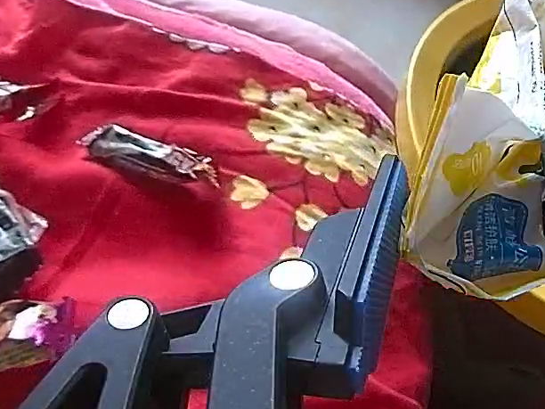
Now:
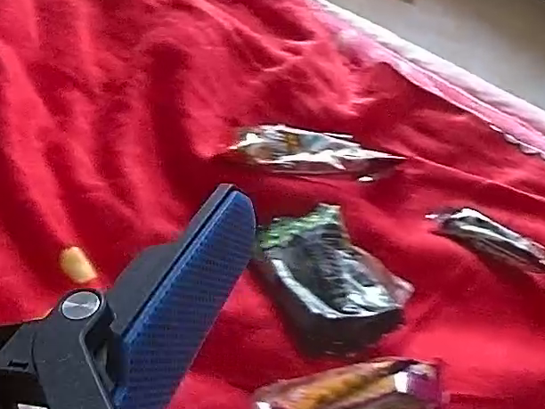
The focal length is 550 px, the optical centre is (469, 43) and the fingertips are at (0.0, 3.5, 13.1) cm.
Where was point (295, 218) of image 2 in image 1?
out of view
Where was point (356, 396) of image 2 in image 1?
out of view
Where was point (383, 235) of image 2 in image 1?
[27, 172]
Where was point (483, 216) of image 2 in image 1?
[122, 130]
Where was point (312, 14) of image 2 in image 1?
out of view
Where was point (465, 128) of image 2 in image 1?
[125, 38]
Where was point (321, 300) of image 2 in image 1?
out of view
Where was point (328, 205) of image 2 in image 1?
out of view
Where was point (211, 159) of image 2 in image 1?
out of view
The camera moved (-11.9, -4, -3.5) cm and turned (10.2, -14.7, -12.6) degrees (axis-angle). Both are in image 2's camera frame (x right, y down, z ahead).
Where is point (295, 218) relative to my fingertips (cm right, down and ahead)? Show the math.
In image 1: out of view, so can't triangulate
Estimated depth ≈ 24.6 cm
Right of the camera ≈ -8.4 cm
Down from the camera ≈ 8.4 cm
From the fingertips = (right, down, depth) − fingertips = (-8.4, 8.4, 24.6) − (0.0, 3.5, 13.1) = (-8.4, 4.9, 11.5) cm
If I closed now, would that point be between the fingertips? no
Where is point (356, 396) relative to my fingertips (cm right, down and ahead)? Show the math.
In image 1: out of view, so can't triangulate
Estimated depth ≈ 17.2 cm
Right of the camera ≈ -4.2 cm
Down from the camera ≈ 13.2 cm
From the fingertips = (right, down, depth) − fingertips = (-4.2, 13.2, 17.2) − (0.0, 3.5, 13.1) = (-4.2, 9.7, 4.1) cm
If I closed now, would that point be between the fingertips? no
